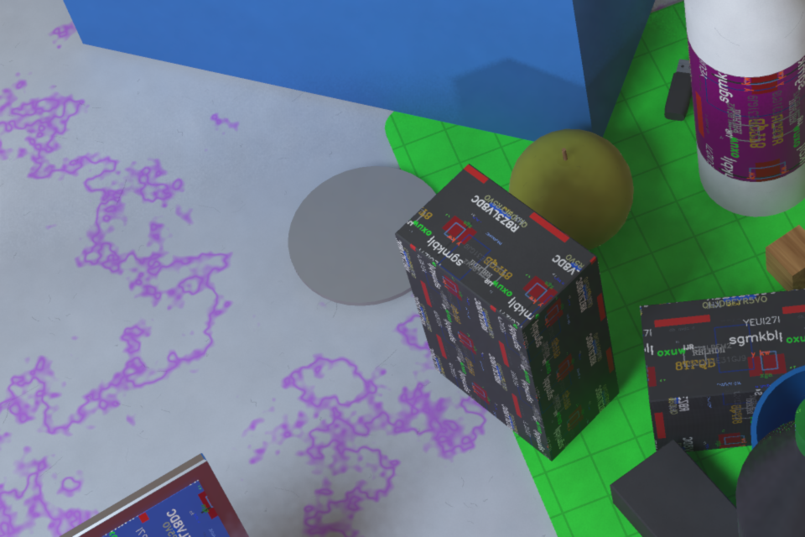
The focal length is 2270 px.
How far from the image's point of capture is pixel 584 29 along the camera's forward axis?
138.5 centimetres

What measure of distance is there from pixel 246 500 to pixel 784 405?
335 millimetres

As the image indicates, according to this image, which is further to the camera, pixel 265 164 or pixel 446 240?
pixel 265 164

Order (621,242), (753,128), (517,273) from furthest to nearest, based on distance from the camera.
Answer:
(621,242)
(753,128)
(517,273)

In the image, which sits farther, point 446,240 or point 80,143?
point 80,143

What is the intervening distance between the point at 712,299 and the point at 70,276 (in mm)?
436

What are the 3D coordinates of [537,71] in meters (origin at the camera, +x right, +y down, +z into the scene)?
(0.085, -0.123, 1.423)

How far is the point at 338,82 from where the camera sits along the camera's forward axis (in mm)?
1521

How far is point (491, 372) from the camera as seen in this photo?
133.2 centimetres

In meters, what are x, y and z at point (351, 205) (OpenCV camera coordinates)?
(-0.033, -0.041, 1.487)

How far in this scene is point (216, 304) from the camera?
1472 mm

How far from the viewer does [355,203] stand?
4.881 feet

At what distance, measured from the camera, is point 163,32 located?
1547mm

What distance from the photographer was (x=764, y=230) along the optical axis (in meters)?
1.432

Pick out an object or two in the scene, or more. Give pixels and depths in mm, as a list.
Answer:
- coaster (356, 234): 1475 mm
- plug (679, 92): 1486 mm

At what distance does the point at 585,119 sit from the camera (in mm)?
1451

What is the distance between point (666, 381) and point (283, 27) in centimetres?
36.6

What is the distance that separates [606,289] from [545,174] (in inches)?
3.45
